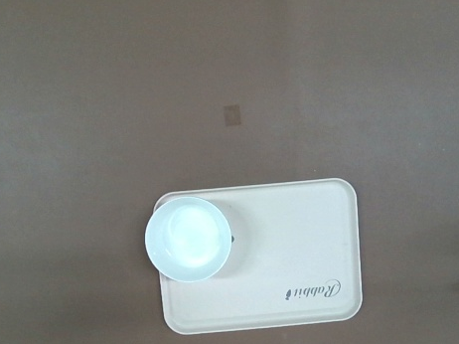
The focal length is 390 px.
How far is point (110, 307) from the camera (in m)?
0.593
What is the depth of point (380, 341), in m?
0.603
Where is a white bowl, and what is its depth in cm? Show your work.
Position in the image: (189, 238)
Edge pixels: (145, 239), (230, 239)
Size in pixels = 230 - 145 = 85 px
Actual size ~ 11.9 cm
Depth = focal length * actual size / size in pixels = 390 * 11.9 / 85 = 54.6 cm
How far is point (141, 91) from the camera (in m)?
0.567
